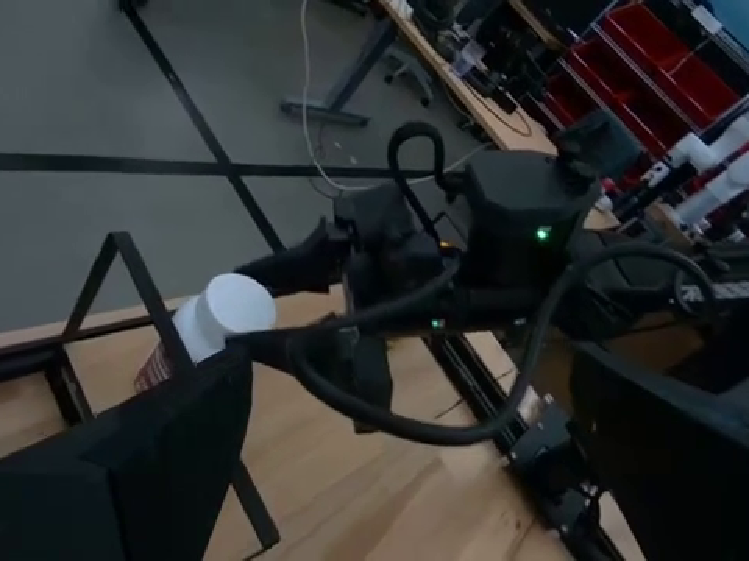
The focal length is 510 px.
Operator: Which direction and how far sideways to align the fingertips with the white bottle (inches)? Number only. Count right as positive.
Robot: -4.0
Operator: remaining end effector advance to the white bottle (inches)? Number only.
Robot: 7.9
